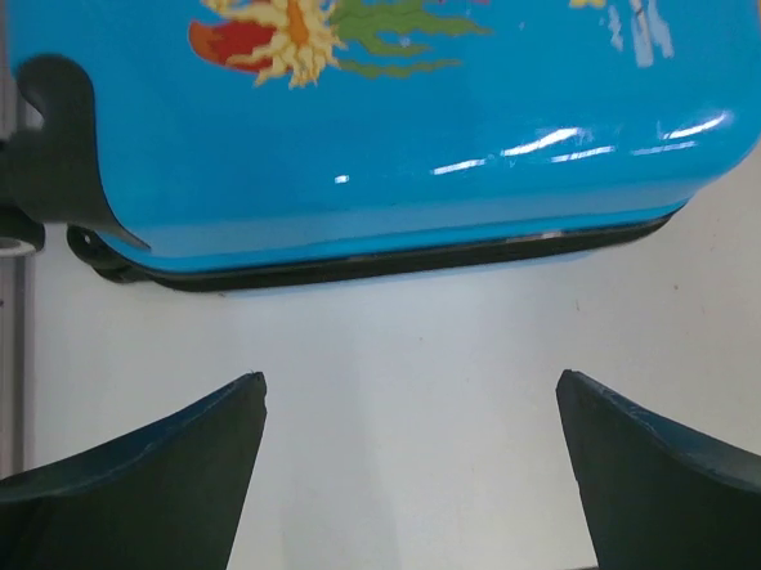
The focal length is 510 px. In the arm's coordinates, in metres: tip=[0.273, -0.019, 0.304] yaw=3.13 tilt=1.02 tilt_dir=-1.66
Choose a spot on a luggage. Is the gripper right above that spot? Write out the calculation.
Luggage: at (227, 144)
Where the gripper would land: (407, 383)
Gap right in the picture: about -0.086 m
Gap up in the picture: about 0.099 m
Picture right, in the arm's axes = (cos(yaw), sin(yaw)) = (cos(3.13), sin(3.13)) = (-1.000, 0.012)
Picture up, in the arm's axes = (-sin(yaw), cos(yaw)) = (-0.012, -1.000)
Move = gap right * picture right + gap up * picture up = -0.086 * (-1.000, 0.012) + 0.099 * (-0.012, -1.000) = (0.085, -0.100) m
New position = tip + move = (0.273, -0.019) + (0.085, -0.100) = (0.358, -0.119) m
Distance to move = sqrt(0.085^2 + (-0.100)^2) = 0.131 m
Lined up (within 0.02 m)? 0.131 >= 0.02, so no
